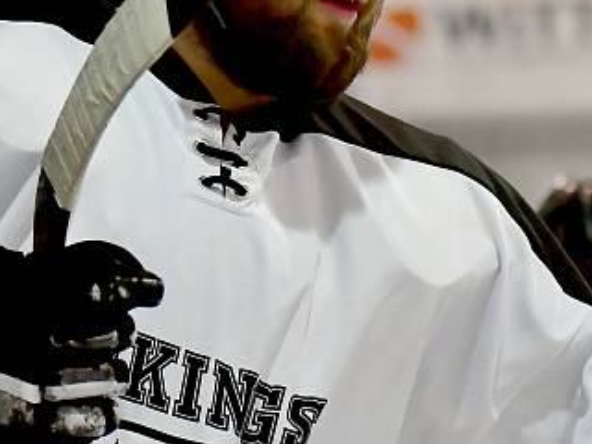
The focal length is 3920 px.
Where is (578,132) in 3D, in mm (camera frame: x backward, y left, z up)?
(-15433, -1110, 353)

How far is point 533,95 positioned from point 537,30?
0.84 ft

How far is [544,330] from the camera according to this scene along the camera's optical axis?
3718 mm

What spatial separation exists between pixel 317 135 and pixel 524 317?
0.26 metres

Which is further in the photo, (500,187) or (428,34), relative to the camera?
(428,34)

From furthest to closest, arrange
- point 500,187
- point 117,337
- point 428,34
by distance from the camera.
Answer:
1. point 428,34
2. point 500,187
3. point 117,337

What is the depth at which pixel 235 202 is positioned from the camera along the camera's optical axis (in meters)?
3.51

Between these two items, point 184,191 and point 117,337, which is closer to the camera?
point 117,337

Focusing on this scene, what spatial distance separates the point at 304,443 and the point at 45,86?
0.41 m

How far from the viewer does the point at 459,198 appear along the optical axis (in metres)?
3.81

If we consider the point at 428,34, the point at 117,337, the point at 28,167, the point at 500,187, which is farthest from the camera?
the point at 428,34

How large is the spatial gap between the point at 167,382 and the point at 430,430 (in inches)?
21.9

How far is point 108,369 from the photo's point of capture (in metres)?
2.50

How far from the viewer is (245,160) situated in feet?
11.7

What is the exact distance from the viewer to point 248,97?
144 inches

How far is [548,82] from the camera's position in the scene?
50.1 feet

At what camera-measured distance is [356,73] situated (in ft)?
11.8

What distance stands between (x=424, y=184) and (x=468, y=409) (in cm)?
24

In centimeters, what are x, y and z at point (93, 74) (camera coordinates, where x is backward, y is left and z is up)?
(-249, 13, 9)

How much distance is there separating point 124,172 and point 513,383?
53cm

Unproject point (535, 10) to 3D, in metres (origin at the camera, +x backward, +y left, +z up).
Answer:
(-15.24, -0.93, 0.82)

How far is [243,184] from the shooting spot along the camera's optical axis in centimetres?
353

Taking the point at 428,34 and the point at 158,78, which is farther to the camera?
the point at 428,34
